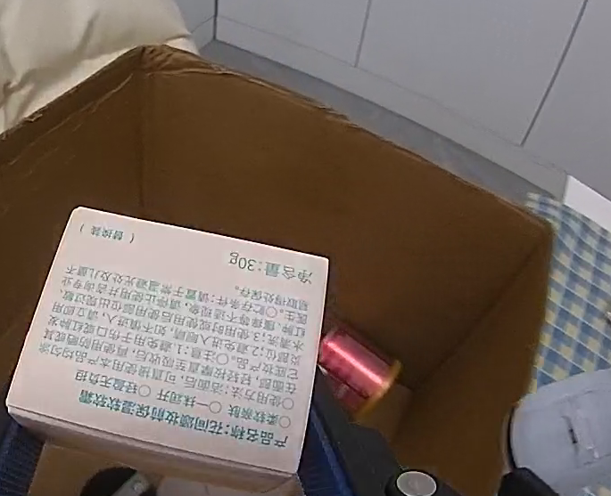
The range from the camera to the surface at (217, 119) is 36.5cm.
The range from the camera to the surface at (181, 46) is 48.3cm.
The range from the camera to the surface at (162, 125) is 38.8cm.
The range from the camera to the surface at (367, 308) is 42.5cm.
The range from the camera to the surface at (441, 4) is 115.1cm.
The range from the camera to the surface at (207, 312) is 9.4cm.
